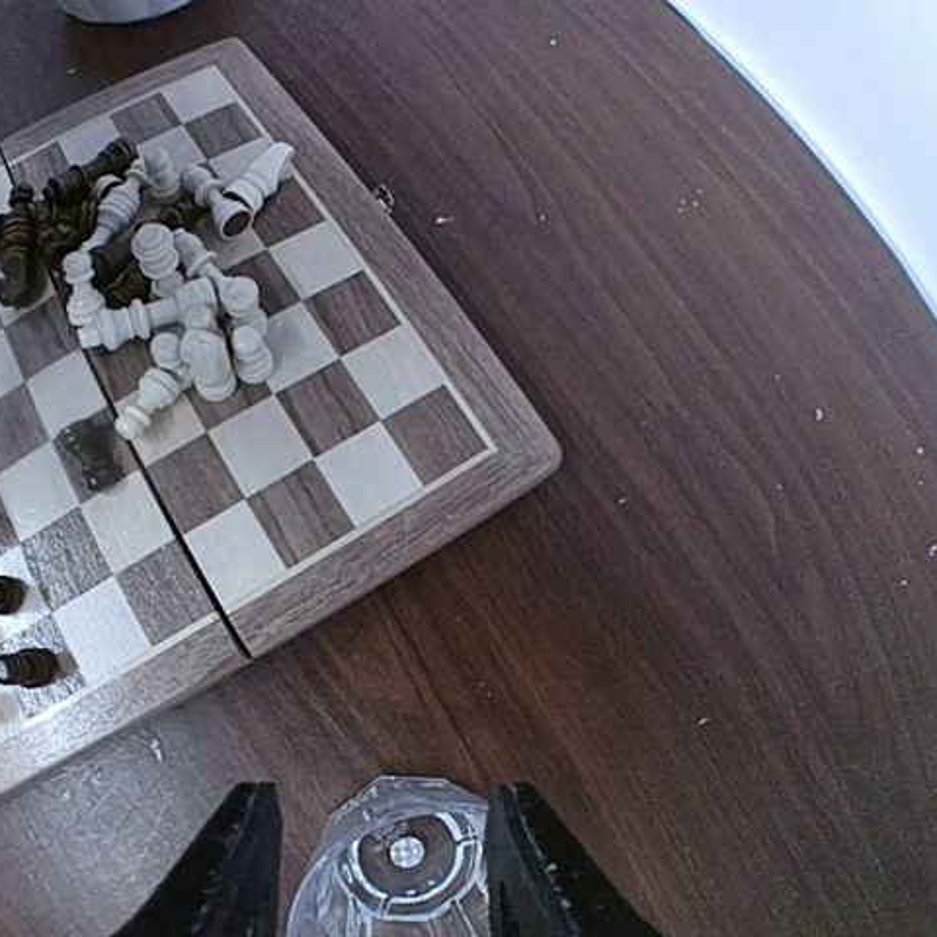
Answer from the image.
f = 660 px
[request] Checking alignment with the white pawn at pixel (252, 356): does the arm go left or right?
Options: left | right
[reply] left
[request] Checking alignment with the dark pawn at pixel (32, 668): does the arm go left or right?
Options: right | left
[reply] left
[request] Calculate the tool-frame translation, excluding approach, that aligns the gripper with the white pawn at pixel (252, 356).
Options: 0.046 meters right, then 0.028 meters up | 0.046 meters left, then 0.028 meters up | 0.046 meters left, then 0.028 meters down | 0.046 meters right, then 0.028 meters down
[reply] 0.046 meters left, then 0.028 meters up
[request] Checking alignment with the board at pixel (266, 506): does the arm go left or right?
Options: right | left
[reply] left
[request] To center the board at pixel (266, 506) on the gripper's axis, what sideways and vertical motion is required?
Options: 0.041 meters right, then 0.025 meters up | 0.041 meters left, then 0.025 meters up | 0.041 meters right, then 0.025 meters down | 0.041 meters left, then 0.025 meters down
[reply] 0.041 meters left, then 0.025 meters down
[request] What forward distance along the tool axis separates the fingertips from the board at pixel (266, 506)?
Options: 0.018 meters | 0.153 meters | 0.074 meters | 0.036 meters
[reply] 0.153 meters
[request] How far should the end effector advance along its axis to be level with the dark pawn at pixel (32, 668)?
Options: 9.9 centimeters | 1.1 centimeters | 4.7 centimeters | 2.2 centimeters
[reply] 9.9 centimeters
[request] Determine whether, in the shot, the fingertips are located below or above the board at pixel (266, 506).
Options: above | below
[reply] below
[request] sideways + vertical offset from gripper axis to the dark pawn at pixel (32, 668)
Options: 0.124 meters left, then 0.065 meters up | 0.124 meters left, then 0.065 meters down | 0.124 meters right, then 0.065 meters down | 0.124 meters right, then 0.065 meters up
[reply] 0.124 meters left, then 0.065 meters down
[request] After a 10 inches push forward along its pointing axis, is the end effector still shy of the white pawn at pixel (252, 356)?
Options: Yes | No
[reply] No
